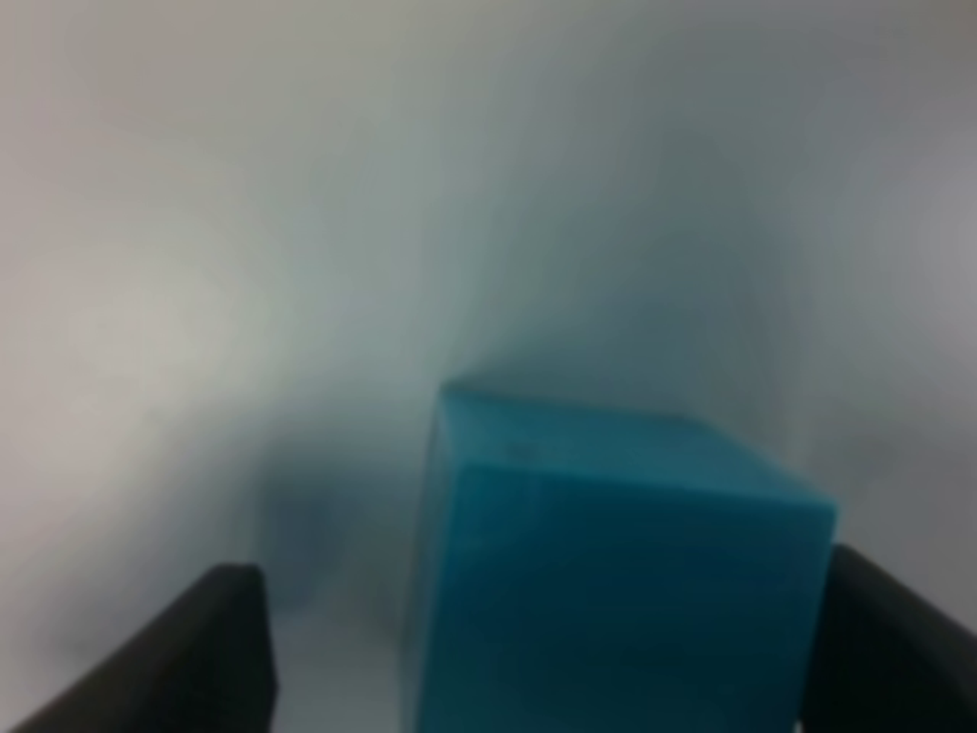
Tell me how far into the scene the cyan cube seen at x=609, y=564 sits, measured from the camera.
(A) 5 centimetres
(B) 19 centimetres
(C) 9 centimetres
C
Please state the horizontal and vertical adjustment that aligns the gripper's axis with the cyan cube seen at x=609, y=564.
(A) 1 centimetre right; 2 centimetres up
(B) 1 centimetre right; 2 centimetres down
A
